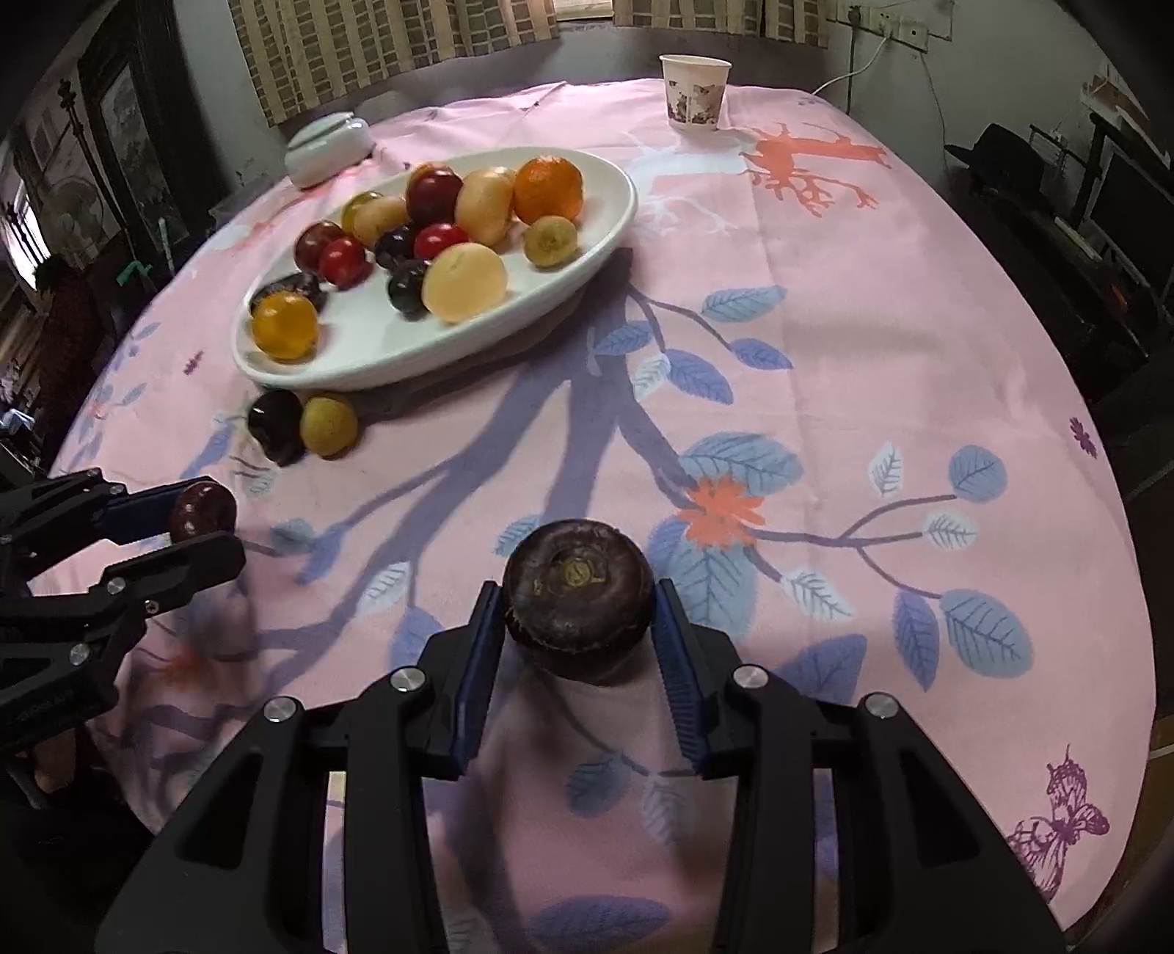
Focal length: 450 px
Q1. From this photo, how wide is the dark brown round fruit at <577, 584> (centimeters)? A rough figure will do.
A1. About 4 centimeters

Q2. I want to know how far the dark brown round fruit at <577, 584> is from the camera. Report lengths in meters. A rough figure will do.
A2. About 0.11 meters

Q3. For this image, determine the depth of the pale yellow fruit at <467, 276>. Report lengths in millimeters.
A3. About 173 millimeters

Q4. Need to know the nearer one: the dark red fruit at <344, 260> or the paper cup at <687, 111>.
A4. The dark red fruit

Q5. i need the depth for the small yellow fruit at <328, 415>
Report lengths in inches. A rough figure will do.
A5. About 6 inches

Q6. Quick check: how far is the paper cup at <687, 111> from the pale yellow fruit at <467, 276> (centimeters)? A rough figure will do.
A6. About 36 centimeters

